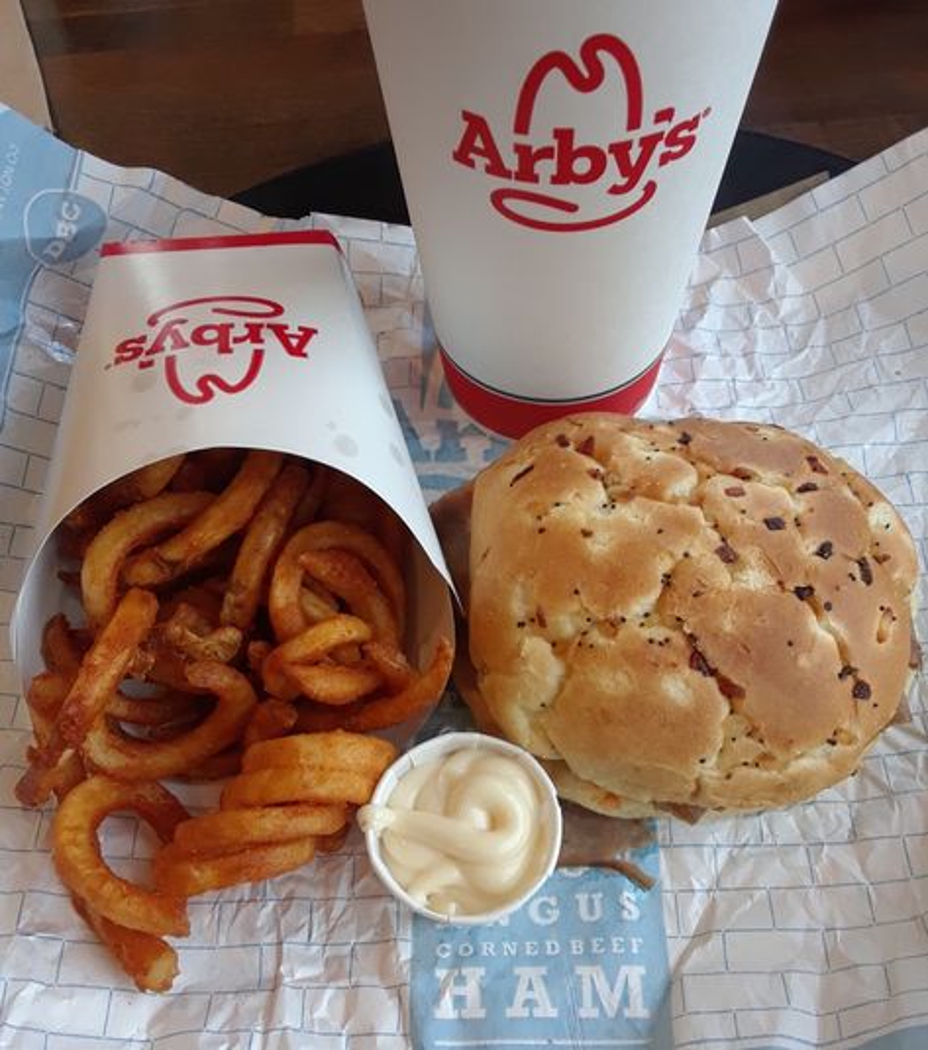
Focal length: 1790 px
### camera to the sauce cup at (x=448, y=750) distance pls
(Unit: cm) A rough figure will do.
44 cm

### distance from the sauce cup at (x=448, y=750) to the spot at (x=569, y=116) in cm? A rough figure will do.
15 cm

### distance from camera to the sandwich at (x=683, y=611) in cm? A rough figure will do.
42 cm

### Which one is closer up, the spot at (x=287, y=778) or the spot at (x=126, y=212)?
The spot at (x=287, y=778)

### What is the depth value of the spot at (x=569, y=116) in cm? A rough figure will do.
40 cm

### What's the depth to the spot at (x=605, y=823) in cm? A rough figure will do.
45 cm

